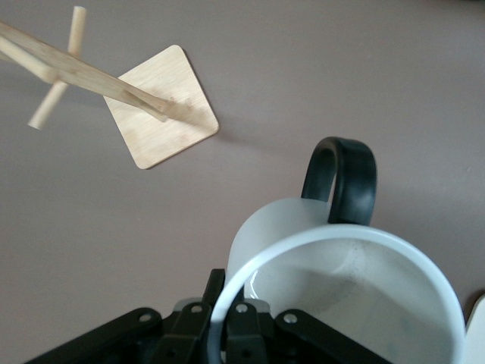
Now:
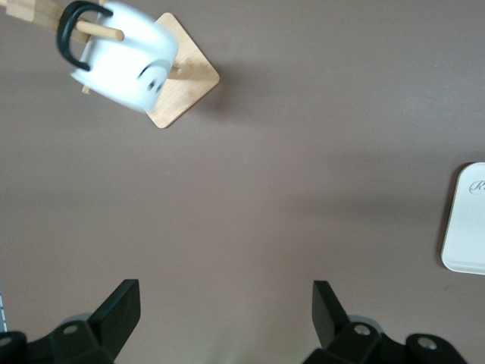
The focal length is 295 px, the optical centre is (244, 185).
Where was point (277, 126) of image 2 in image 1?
[274, 195]
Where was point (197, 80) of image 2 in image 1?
[193, 124]
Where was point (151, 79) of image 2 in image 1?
moved
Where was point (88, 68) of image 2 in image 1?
moved
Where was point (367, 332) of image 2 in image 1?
on the gripper
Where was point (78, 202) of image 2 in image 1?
[29, 230]
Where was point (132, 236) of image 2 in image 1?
[81, 283]
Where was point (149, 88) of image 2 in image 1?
moved
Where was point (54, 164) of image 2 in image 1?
[12, 180]
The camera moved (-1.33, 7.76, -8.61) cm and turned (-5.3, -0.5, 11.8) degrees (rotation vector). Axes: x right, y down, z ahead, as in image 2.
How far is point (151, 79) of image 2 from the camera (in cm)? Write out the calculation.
Same point in image 1: it moved, so can't triangulate
Estimated depth ≈ 31.5 cm
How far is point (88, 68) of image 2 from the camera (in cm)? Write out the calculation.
Same point in image 1: it moved, so can't triangulate
Estimated depth ≈ 29.4 cm
